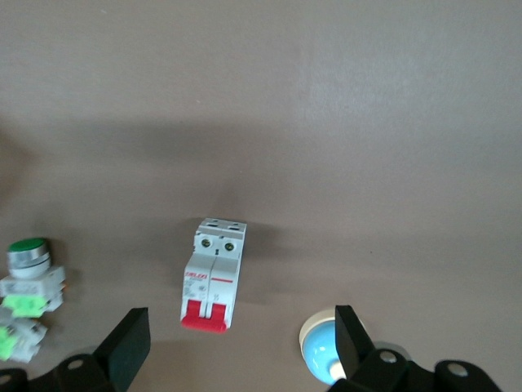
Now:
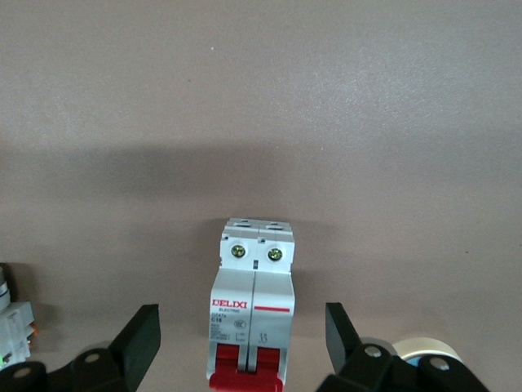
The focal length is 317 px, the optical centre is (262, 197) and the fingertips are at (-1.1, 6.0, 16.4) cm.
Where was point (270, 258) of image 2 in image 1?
[226, 248]
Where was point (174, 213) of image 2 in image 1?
[166, 212]
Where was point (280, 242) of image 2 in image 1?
[233, 239]
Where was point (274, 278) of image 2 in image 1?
[227, 261]
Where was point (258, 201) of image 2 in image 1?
[226, 207]
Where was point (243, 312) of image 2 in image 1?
[204, 281]
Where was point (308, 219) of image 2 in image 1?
[260, 222]
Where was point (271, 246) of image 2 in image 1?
[227, 241]
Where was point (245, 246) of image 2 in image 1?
[210, 240]
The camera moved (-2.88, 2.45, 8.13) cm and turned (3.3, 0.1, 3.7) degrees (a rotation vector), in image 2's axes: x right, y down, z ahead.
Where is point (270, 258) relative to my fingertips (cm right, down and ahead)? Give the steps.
In image 1: (226, 248)
Lens distortion: small
Without the rotation = (226, 248) rotated by (-3.3, -0.1, -3.7) degrees = (229, 269)
Parallax in x = 229 - 270 = -41 px
Pixels from centre = 229 - 262 = -33 px
Depth = (focal length × move right - pixels from centre × move ahead) / parallax = (317 × (-2.88) - (-33) × 8.13) / (-41) = (-912.96 - (-268.29)) / (-41) = -644.67 / (-41) = 15.7 cm
Right of the camera = (x - centre x) × depth / focal length = (270 - 262) × 15.7 / 317 = 0.4 cm
Down from the camera = (y - centre y) × depth / focal length = (258 - 197) × 15.7 / 317 = 3.0 cm
Offset = (right, down, depth) - fingertips = (0.4, 3.0, 15.7) - (-1.1, 6.0, 16.4) = (1.5, -3.0, -0.7) cm
Between the fingers? no
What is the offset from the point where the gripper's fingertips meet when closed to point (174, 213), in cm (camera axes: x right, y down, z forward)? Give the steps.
In image 1: (166, 212)
Lens distortion: small
Without the rotation = (166, 212) rotated by (-3.3, -0.1, -3.7) degrees = (167, 237)
Parallax in y = 237 - 213 = 24 px
Pixels from centre = 237 - 197 = 40 px
Depth = (focal length × move down - pixels from centre × move ahead) / parallax = (317 × 2.45 - 40 × 8.13) / 24 = (776.65 - 325.2) / 24 = 451.45 / 24 = 18.8 cm
Right of the camera = (x - centre x) × depth / focal length = (174 - 262) × 18.8 / 317 = -5.2 cm
Down from the camera = (y - centre y) × depth / focal length = (213 - 197) × 18.8 / 317 = 0.9 cm
Offset = (right, down, depth) - fingertips = (-5.2, 0.9, 18.8) - (-1.1, 6.0, 16.4) = (-4.1, -5.1, 2.4) cm
Between the fingers? no
